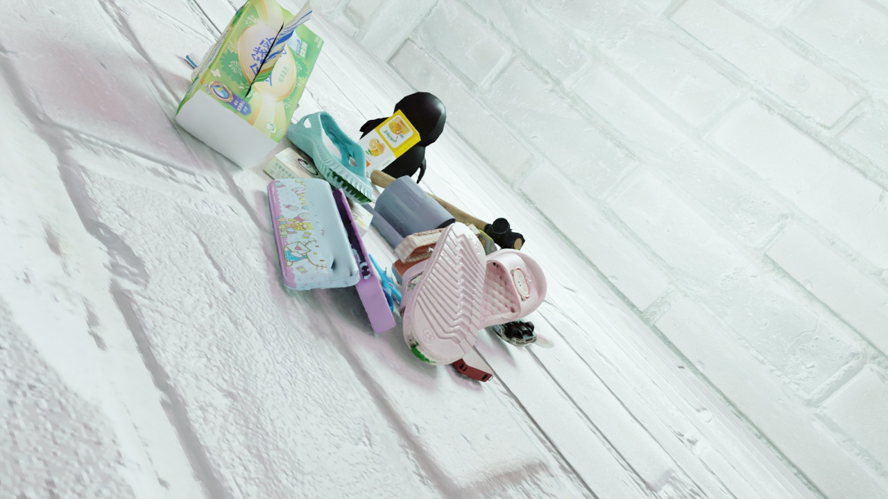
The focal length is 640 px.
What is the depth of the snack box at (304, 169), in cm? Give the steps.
Edge pixels: (272, 157), (371, 221)
Physical size ≈ 15.5 cm
Apparent size = √((371 - 272)² + (221 - 157)²) = 118 px
Distance = focal length · physical size / apparent size = 640 · 15.5 / 118 = 84.1 cm
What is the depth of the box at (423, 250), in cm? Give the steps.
Edge pixels: (392, 271), (473, 224)
Physical size ≈ 12.8 cm
Apparent size = √((473 - 392)² + (271 - 224)²) = 94 px
Distance = focal length · physical size / apparent size = 640 · 12.8 / 94 = 87.1 cm
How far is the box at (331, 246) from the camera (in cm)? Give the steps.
Edge pixels: (310, 178), (376, 333)
Physical size ≈ 18.4 cm
Apparent size = √((376 - 310)² + (333 - 178)²) = 168 px
Distance = focal length · physical size / apparent size = 640 · 18.4 / 168 = 70.1 cm
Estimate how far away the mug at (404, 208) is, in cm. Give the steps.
Edge pixels: (389, 176), (446, 226)
Physical size ≈ 11.6 cm
Apparent size = √((446 - 389)² + (226 - 176)²) = 76 px
Distance = focal length · physical size / apparent size = 640 · 11.6 / 76 = 97.7 cm
